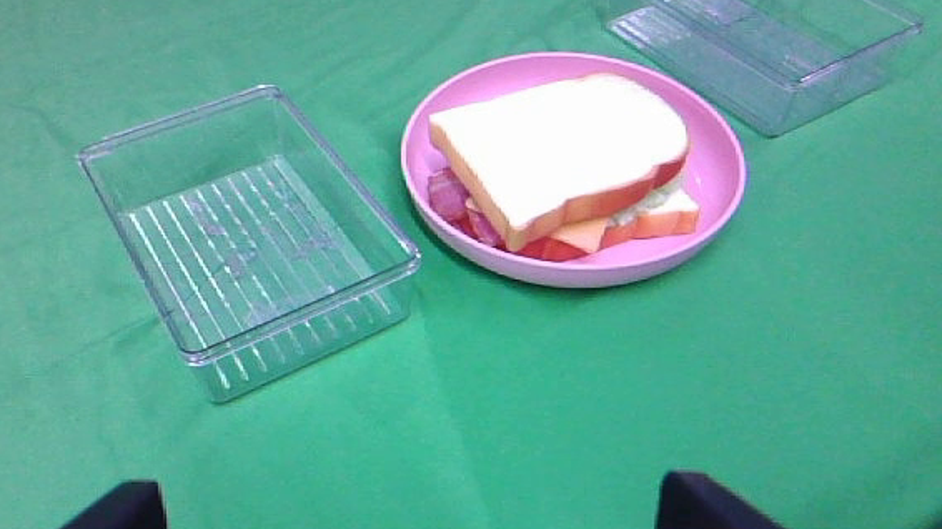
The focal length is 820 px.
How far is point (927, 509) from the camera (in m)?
0.386
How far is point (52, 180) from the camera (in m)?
0.556
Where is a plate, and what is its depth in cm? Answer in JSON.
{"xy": [716, 172], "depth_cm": 51.8}
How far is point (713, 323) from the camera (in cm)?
46.1
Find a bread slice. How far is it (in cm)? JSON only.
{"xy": [550, 155], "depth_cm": 49.3}
